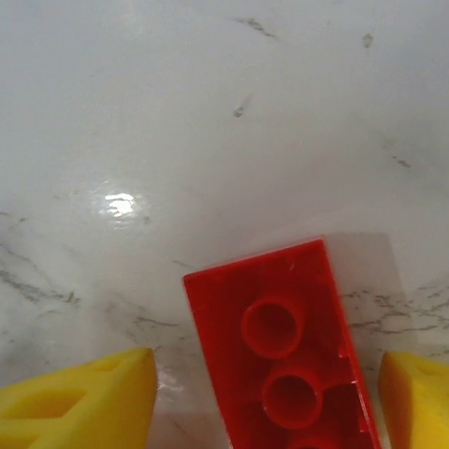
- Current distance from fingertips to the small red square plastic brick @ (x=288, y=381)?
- The gap is 0.007 m.
